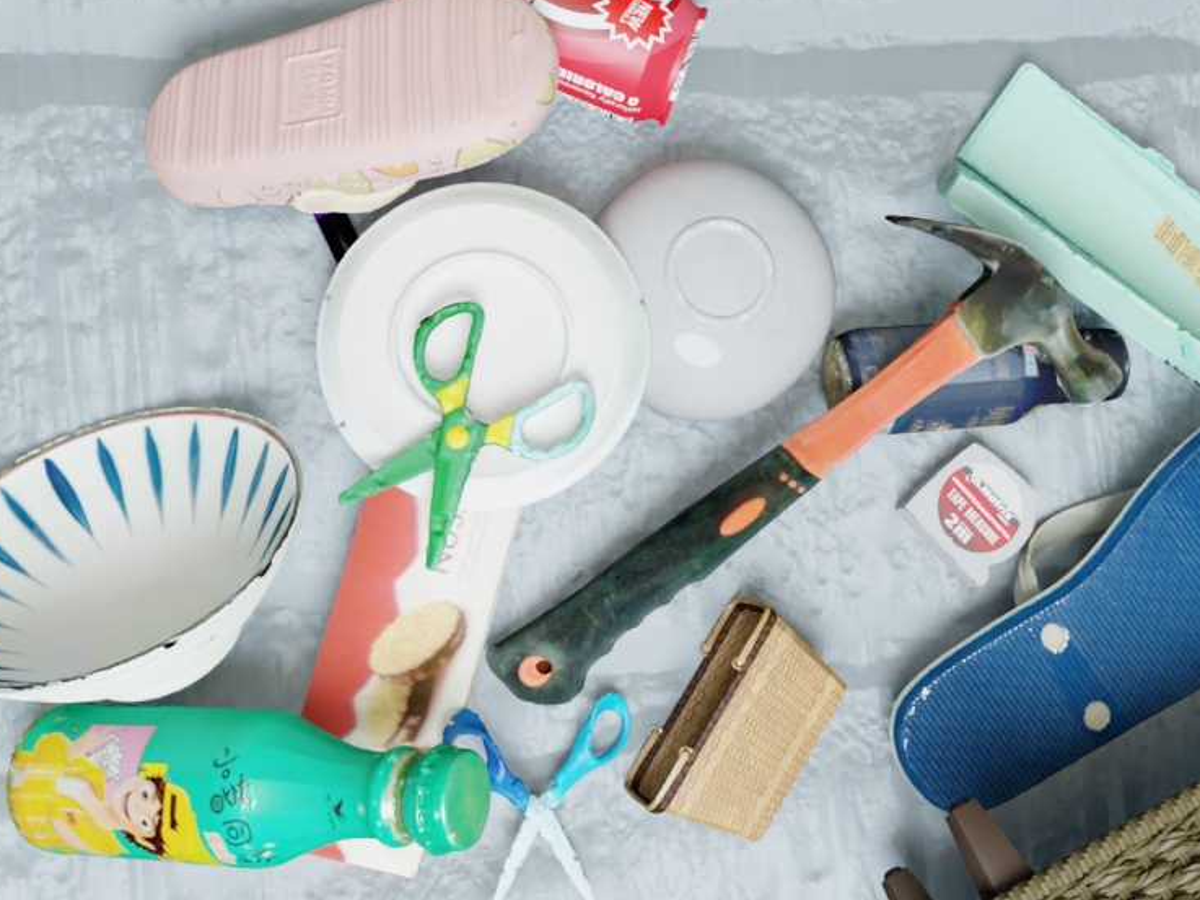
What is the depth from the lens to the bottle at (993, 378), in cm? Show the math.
Edges: (820, 374), (1129, 374)
Physical size across the line of sight ≈ 16.2 cm
Size in pixels = 1129 - 820 = 309 px
Focal length ≈ 1490 px
Distance from the camera = focal length × physical size / size in pixels = 1490 × 16.2 / 309 = 78.1 cm
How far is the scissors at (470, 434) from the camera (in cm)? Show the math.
Edges: (482, 307), (343, 503)
Physical size across the line of sight ≈ 11.0 cm
Size in pixels = √((482 - 343)² + (503 - 307)²) = 240 px
Distance from the camera = focal length × physical size / size in pixels = 1490 × 11.0 / 240 = 68.3 cm
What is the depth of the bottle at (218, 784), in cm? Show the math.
Edges: (7, 775), (489, 802)
Physical size across the line of sight ≈ 20.9 cm
Size in pixels = √((489 - 7)² + (802 - 775)²) = 483 px
Distance from the camera = focal length × physical size / size in pixels = 1490 × 20.9 / 483 = 64.5 cm
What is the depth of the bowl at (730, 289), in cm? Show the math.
Edges: (715, 160), (715, 421)
Physical size across the line of sight ≈ 13.1 cm
Size in pixels = 421 - 160 = 261 px
Distance from the camera = focal length × physical size / size in pixels = 1490 × 13.1 / 261 = 74.8 cm
